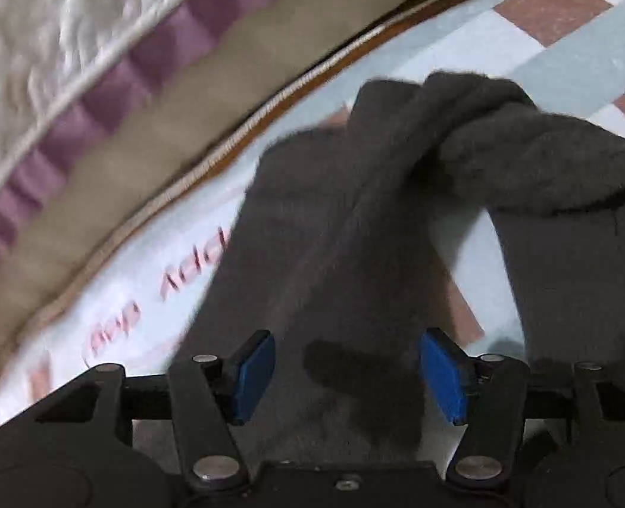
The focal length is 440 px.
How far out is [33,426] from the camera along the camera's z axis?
6.0 centimetres

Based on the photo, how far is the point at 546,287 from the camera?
14.9 cm

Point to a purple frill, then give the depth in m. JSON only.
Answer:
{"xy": [138, 72], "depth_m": 0.296}

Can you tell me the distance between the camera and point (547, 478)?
49 mm

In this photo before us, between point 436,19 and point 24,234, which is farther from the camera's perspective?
point 24,234

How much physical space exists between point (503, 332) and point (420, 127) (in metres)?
0.092

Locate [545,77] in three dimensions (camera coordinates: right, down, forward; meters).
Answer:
(0.136, -0.103, 0.219)

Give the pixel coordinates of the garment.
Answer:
(352, 213)

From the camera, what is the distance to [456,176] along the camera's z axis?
177mm

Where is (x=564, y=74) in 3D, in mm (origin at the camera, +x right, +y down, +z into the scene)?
(146, -104, 212)

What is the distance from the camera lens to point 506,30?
250 millimetres

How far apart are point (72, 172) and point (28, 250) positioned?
11.9cm

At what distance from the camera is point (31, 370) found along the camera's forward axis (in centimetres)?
43.4

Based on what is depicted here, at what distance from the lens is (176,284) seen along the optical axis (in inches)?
12.93

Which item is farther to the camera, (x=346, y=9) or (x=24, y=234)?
(x=24, y=234)

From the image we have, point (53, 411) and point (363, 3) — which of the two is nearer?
point (53, 411)

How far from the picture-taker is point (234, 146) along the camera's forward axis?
357 millimetres

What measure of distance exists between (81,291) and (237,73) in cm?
27.6

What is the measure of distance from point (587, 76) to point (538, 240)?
0.126m
